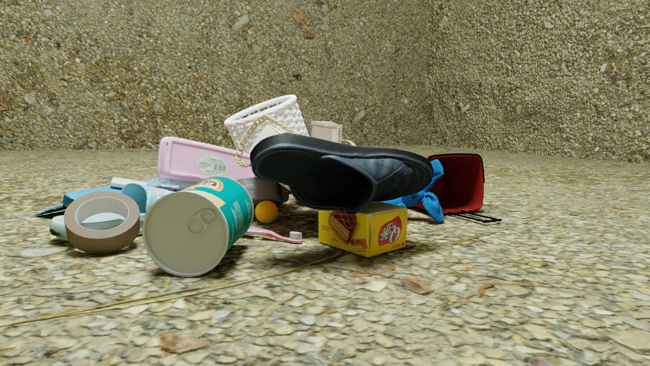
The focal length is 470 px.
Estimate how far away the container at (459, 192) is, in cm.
91.9
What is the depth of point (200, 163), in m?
0.834
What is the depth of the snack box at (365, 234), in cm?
67.5
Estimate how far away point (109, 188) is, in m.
0.874
